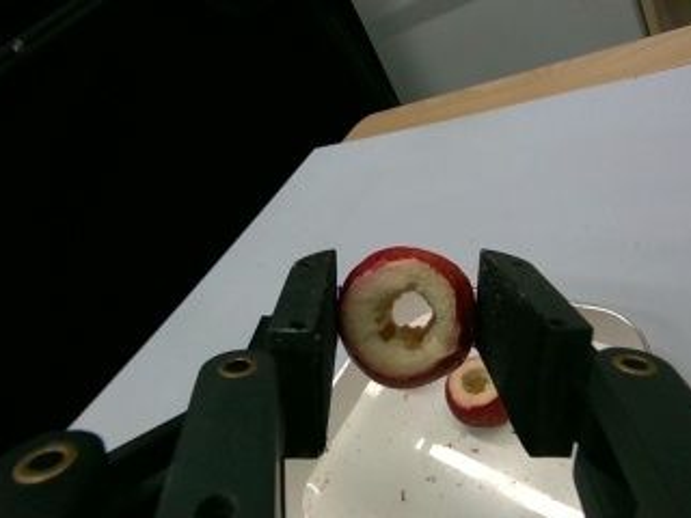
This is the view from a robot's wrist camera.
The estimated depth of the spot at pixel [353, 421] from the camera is 25.9 cm.
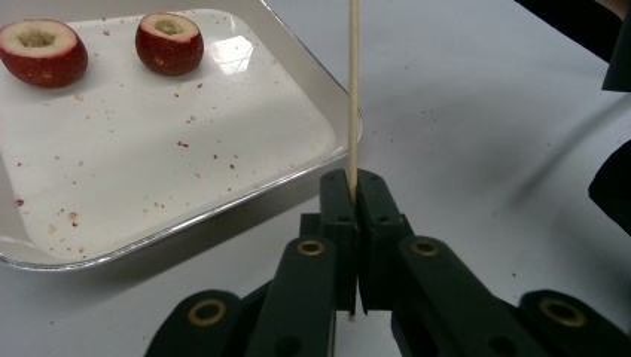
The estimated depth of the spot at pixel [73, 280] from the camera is 10.7 cm.
